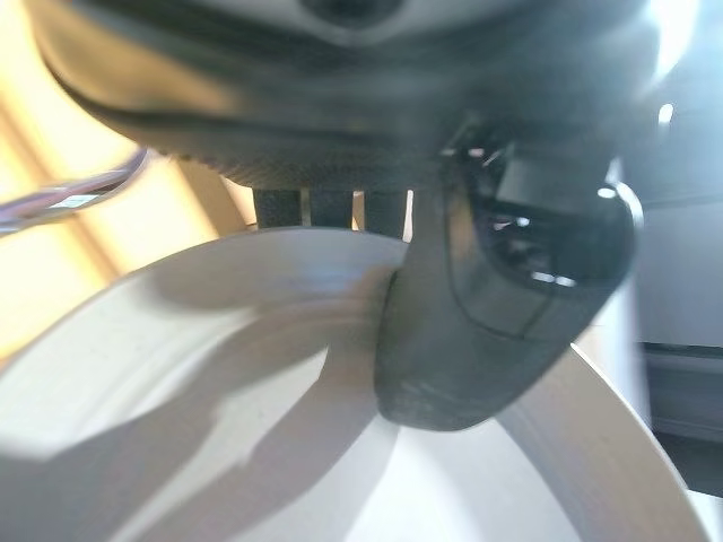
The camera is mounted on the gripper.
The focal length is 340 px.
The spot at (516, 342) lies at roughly 7.6 cm from the camera.
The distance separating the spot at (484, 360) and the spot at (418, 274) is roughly 2.5 cm.
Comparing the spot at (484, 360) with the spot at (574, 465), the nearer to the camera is the spot at (484, 360).
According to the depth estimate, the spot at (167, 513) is 7.9 cm from the camera.
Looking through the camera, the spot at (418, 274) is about 8.1 cm away.
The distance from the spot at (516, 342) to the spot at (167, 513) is 8.8 cm.
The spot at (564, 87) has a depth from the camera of 5.8 cm.
